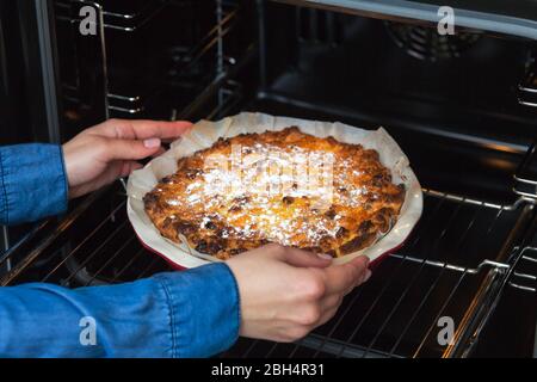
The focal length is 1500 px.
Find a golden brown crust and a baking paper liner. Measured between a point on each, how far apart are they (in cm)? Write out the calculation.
Golden brown crust: pixel (283, 203), depth ≈ 148.6 cm
Baking paper liner: pixel (263, 125), depth ≈ 162.3 cm
Difference across the image ≈ 8.5 cm
Depth difference = 162.3 - 148.6 = 13.7 cm
Distance = √(difference across the image² + depth difference²) = √(8.5² + 13.7²) = 16.1 cm
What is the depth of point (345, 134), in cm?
160.5
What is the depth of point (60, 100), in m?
1.51
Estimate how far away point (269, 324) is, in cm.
132.8
